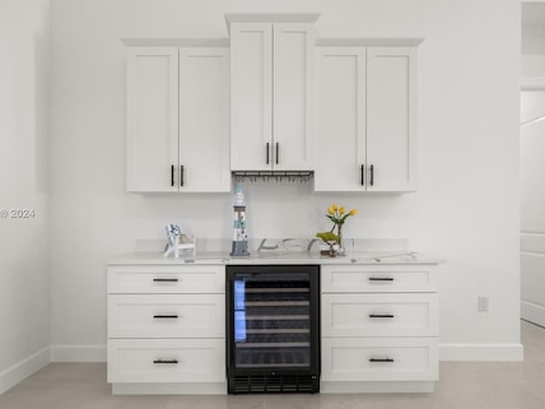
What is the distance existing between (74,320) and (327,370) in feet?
6.90

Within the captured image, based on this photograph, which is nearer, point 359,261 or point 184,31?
point 359,261

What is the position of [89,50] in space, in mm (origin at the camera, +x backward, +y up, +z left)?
(-3738, 1237, 1468)

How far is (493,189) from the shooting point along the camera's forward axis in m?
3.71

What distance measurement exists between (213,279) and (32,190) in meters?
1.62

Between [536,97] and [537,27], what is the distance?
0.89 metres

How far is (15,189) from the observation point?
326cm

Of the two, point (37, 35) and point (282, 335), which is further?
point (37, 35)

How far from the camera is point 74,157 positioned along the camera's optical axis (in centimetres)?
372

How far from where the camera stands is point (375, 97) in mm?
3290

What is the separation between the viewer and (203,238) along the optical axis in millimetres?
3671

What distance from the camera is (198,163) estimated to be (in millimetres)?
3304

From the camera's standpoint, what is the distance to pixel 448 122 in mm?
3719

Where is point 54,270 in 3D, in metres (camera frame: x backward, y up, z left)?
(-3.71, -0.54, 1.76)

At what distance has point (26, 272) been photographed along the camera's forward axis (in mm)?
3354

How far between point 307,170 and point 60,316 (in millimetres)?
2319

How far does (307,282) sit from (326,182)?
0.77 meters

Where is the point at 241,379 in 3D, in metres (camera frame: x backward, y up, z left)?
(-2.93, -1.12, 0.20)

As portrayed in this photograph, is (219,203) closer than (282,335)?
No

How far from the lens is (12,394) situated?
302 centimetres

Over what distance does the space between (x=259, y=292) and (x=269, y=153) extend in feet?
3.14
